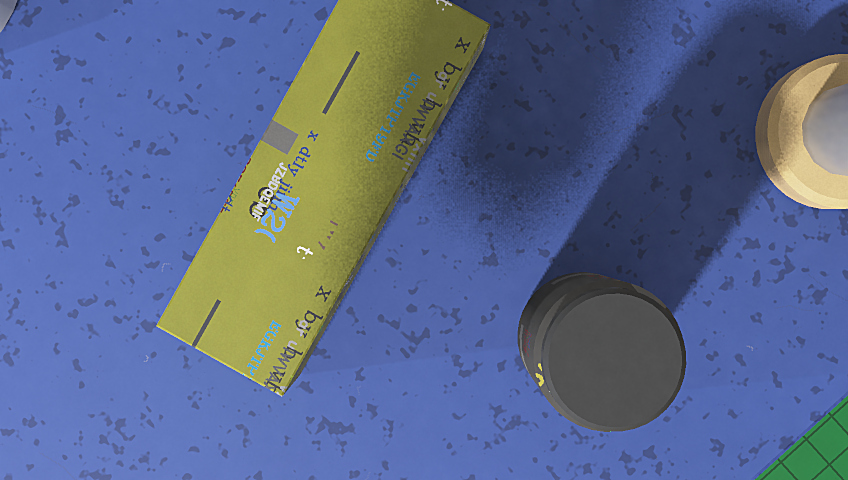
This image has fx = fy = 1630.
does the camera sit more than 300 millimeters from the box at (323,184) Yes
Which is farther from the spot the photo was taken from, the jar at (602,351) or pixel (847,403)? Pixel (847,403)
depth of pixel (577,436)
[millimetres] Roughly 765 millimeters
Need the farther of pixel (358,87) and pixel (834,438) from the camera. Pixel (834,438)
